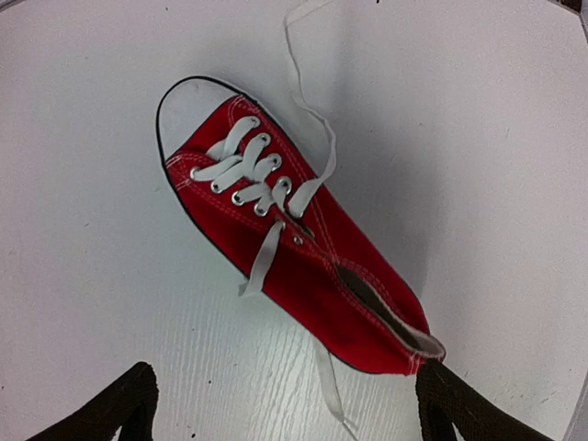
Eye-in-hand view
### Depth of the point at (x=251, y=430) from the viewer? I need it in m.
0.22 m

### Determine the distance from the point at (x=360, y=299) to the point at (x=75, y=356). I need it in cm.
27 cm

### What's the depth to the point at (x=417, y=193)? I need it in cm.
22 cm

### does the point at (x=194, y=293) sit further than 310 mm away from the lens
no

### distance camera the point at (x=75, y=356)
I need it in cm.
24 cm

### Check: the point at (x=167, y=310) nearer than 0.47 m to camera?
yes

